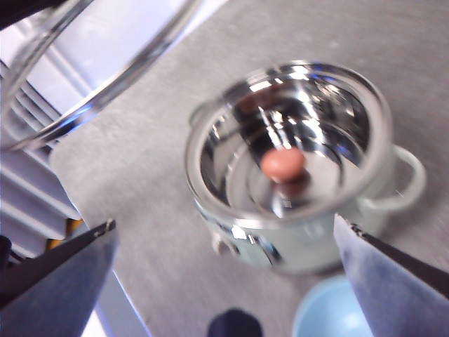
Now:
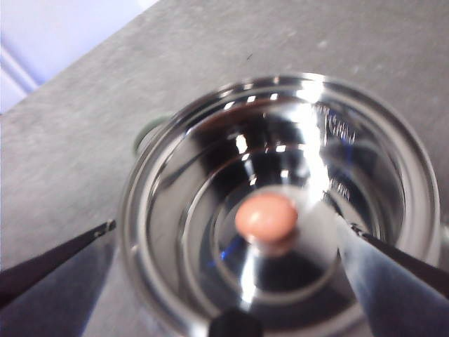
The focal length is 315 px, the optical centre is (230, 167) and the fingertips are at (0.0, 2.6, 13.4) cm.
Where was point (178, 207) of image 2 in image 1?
[225, 164]
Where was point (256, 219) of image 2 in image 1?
[276, 164]
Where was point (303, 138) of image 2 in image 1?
[308, 110]
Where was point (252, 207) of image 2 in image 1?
[273, 156]
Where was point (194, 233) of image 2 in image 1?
[236, 182]
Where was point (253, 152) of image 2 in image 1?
[274, 125]
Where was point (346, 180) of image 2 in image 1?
[342, 138]
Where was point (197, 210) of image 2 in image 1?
[238, 167]
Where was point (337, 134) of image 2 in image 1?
[331, 104]
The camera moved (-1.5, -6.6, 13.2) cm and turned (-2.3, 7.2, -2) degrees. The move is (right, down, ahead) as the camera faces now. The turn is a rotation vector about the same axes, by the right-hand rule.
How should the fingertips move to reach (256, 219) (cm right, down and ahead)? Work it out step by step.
Same point in image 1: (276, 164)
Lens distortion: small
Corrected for the turn = (276, 164) rotated by (2.3, -7.2, 2) degrees = (236, 152)
Disparity in y = 152 - 219 = -67 px
Pixels from centre = 152 - 167 = -15 px
Depth = (focal length × move down - pixels from centre × move ahead) / disparity = (315 × (-6.6) - (-15) × 13.2) / (-67) = (-2079 - (-198)) / (-67) = -1881 / (-67) = 28.1 cm
Right of the camera = (x - centre x) × depth / focal length = (256 - 230) × 28.1 / 315 = 2.3 cm
Down from the camera = (y - centre y) × depth / focal length = (219 - 167) × 28.1 / 315 = 4.6 cm
From the fingertips = (right, down, depth) - fingertips = (2.3, 4.6, 28.1) - (0.0, 2.6, 13.4) = (2.3, 2.0, 14.7) cm
Would the fingertips close on that exact spot? no
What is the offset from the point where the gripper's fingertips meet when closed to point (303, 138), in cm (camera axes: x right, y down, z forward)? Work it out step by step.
Same point in image 1: (308, 110)
Lens distortion: small
Corrected for the turn = (308, 110) rotated by (2.3, -7.2, 2) degrees = (270, 100)
Disparity in y = 100 - 138 = -38 px
Pixels from centre = 100 - 167 = -67 px
Depth = (focal length × move down - pixels from centre × move ahead) / disparity = (315 × (-6.6) - (-67) × 13.2) / (-38) = (-2079 - (-884.4)) / (-38) = -1194.6 / (-38) = 31.4 cm
Right of the camera = (x - centre x) × depth / focal length = (303 - 230) × 31.4 / 315 = 7.3 cm
Down from the camera = (y - centre y) × depth / focal length = (138 - 167) × 31.4 / 315 = -2.9 cm
From the fingertips = (right, down, depth) - fingertips = (7.3, -2.9, 31.4) - (0.0, 2.6, 13.4) = (7.3, -5.5, 18.0) cm
Would the fingertips close on that exact spot? no
